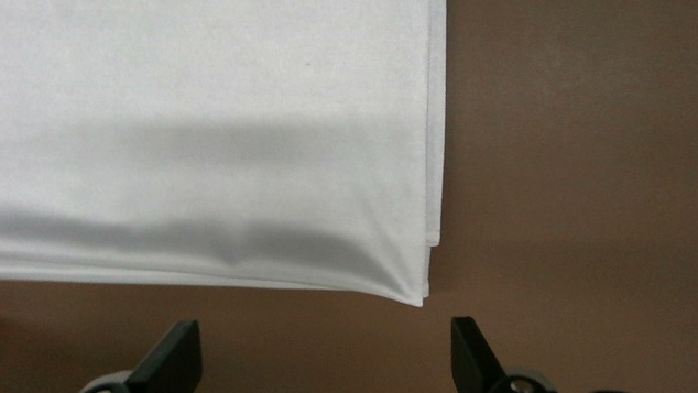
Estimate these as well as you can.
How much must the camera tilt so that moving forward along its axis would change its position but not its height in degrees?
Approx. 77°
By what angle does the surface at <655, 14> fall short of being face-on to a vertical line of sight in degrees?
Approx. 0°
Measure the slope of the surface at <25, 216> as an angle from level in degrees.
Approx. 4°
